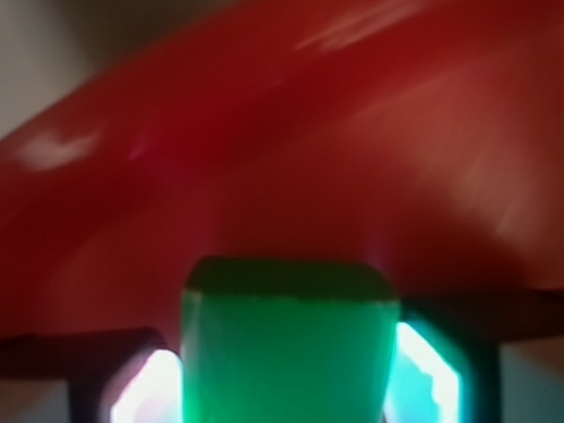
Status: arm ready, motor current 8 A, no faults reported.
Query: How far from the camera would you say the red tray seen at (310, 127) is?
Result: 6.7 cm from the camera.
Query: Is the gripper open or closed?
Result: It looks closed around an object, with a finger on either side of it.
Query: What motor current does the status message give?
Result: 8 A
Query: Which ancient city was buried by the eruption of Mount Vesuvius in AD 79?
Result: Pompeii was buried by that eruption, along with nearby towns such as Herculaneum.
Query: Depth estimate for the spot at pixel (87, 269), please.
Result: 7.4 cm, roughly.
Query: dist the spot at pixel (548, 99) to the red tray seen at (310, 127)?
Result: Approximately 4.6 cm.
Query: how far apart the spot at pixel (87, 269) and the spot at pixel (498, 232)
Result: approx 8.5 cm
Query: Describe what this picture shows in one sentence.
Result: A blurry close-up shows a green block-like object between dark gripper fingers, with a shiny red surface with a raised rim behind it.
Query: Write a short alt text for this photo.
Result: Close-up of a green object between gripper fingers, over something shiny and red.
